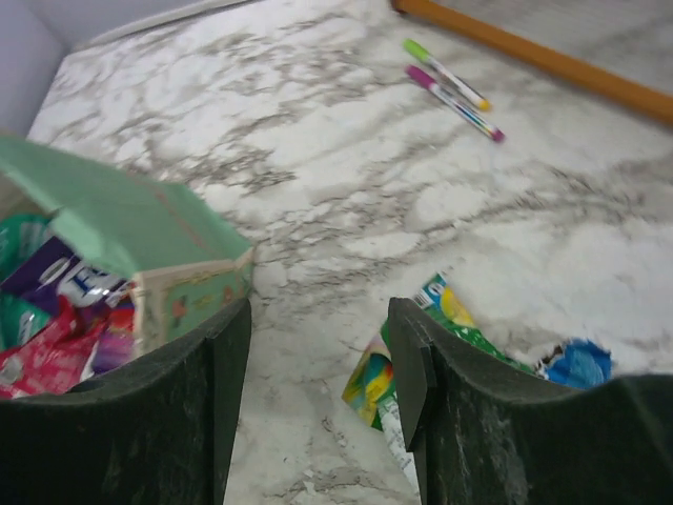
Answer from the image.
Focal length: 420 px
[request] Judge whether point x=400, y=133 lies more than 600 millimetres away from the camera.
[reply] No
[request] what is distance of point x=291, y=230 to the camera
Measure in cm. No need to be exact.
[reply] 44 centimetres
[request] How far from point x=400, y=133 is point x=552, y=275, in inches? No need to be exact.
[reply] 8 inches
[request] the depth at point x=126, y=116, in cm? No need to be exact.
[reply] 63 centimetres
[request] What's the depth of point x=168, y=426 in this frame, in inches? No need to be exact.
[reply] 3 inches
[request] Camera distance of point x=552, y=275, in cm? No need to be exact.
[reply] 34 centimetres
